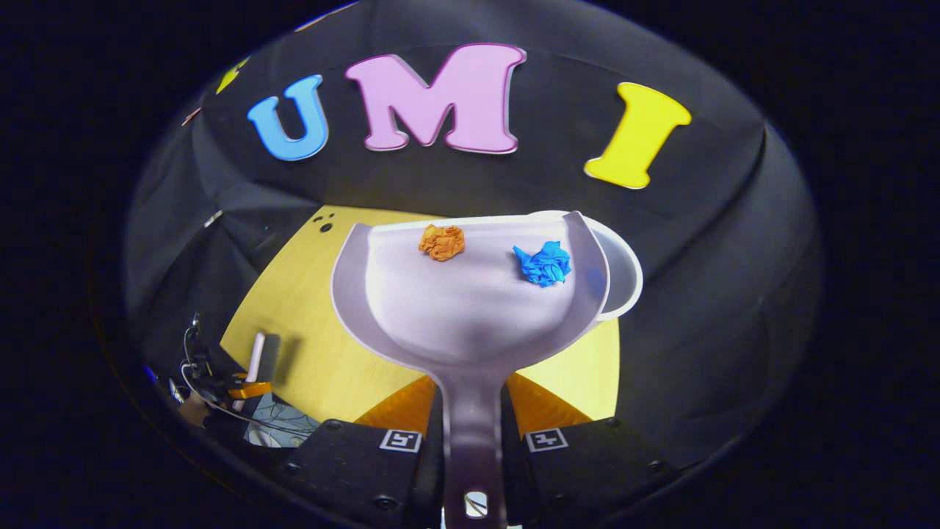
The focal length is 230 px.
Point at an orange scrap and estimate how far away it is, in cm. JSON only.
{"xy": [442, 239], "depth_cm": 18.2}
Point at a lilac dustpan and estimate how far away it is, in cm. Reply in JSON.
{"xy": [452, 317], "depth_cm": 16.2}
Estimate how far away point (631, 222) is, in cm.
50.9
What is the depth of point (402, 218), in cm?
73.4
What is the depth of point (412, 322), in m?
0.161
